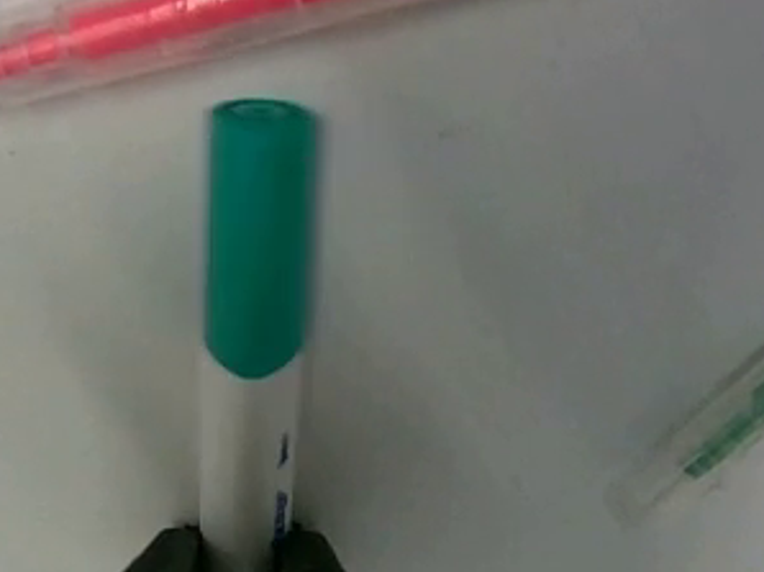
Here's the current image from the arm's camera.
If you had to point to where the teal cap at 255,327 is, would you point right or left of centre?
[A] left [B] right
A
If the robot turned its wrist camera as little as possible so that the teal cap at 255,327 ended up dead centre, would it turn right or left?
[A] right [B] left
B
